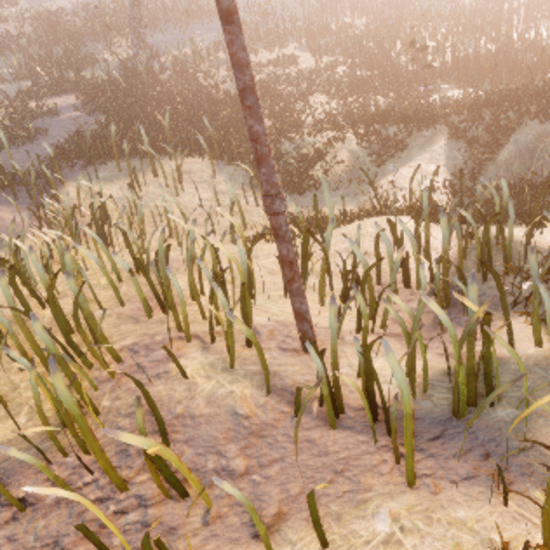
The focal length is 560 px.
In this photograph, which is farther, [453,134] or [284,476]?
[453,134]

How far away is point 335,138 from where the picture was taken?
14130mm

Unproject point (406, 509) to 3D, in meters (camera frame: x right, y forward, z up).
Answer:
(0.88, 3.48, -1.58)

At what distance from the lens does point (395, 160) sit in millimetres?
13866

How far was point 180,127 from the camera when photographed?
1653cm

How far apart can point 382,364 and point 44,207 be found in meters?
9.89

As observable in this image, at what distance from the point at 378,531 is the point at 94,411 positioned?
285 centimetres

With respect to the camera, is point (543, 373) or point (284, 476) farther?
point (543, 373)

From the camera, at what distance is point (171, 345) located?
5.72 meters

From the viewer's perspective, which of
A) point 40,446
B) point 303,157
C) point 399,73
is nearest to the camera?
point 40,446

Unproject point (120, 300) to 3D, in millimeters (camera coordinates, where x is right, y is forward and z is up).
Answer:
(-1796, 7294, -369)

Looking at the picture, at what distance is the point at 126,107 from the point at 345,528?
743 inches

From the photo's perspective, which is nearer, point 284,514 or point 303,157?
point 284,514

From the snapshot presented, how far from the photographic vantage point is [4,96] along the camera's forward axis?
25.7 metres

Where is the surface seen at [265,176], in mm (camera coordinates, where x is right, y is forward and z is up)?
(-37, 5077, 796)

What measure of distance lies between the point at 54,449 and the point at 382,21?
2641 cm

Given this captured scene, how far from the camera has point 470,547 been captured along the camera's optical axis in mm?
3101

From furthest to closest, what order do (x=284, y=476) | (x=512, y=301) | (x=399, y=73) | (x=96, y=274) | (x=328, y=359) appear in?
1. (x=399, y=73)
2. (x=96, y=274)
3. (x=512, y=301)
4. (x=328, y=359)
5. (x=284, y=476)

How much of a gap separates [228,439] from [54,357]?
1422mm

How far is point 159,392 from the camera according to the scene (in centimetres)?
512

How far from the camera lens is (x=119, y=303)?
24.4ft

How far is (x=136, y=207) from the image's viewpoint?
12.7 meters

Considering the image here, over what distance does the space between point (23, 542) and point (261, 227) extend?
29.8 feet
